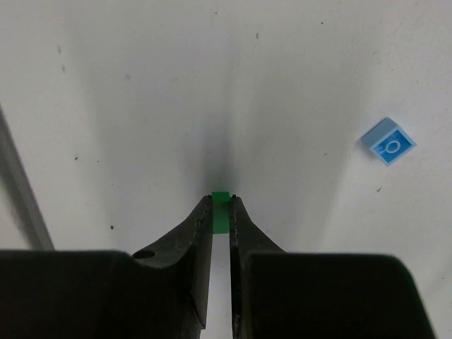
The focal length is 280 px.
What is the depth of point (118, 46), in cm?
11.4
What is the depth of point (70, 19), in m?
0.11
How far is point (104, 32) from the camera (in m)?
0.11
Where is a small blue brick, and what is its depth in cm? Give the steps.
Pixel: (386, 140)
Edge pixels: (375, 126), (400, 157)
Apparent size = √((400 - 375)² + (157 - 126)²) = 40 px
Real size ≈ 1.9 cm
Depth = focal length · real size / apparent size = 280 · 1.9 / 40 = 13.3 cm
